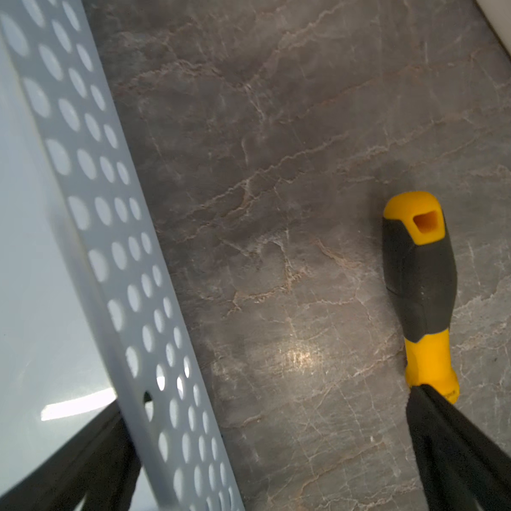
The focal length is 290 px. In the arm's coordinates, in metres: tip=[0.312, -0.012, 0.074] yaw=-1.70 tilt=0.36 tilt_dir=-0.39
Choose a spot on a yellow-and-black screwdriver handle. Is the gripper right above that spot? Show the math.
Yellow-and-black screwdriver handle: at (419, 258)
Spot straight below the gripper: (265, 329)
Error right in the image: about 0.069 m
Error up in the image: about 0.041 m
Image right, in the arm's axes = (cos(yaw), sin(yaw)) = (cos(-1.70), sin(-1.70)) = (-0.129, -0.992)
Image up, in the arm's axes = (-sin(yaw), cos(yaw)) = (0.992, -0.129)
Move = error right * image right + error up * image up = 0.069 * (-0.129, -0.992) + 0.041 * (0.992, -0.129) = (0.032, -0.074) m
Target = tip + move = (0.312, -0.012) + (0.032, -0.074) = (0.344, -0.086) m
Length of the move = sqrt(0.032^2 + (-0.074)^2) = 0.081 m
Lined up (within 0.02 m)? 0.081 >= 0.02, so no
